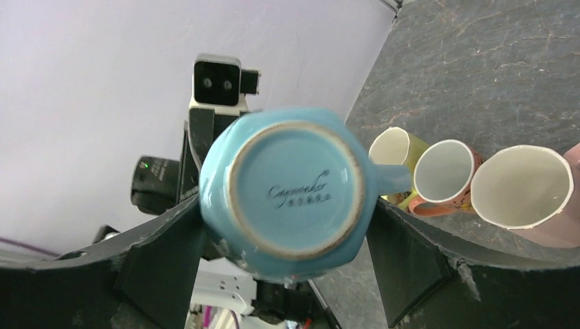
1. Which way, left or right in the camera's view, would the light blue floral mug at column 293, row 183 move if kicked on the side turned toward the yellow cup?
Left.
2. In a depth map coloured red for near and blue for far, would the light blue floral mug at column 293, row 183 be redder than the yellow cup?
Yes.
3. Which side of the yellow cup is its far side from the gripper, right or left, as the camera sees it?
Right.
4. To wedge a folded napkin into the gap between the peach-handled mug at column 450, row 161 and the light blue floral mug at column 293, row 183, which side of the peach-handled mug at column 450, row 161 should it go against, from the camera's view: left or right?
Left.
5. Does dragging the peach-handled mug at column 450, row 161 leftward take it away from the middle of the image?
No.
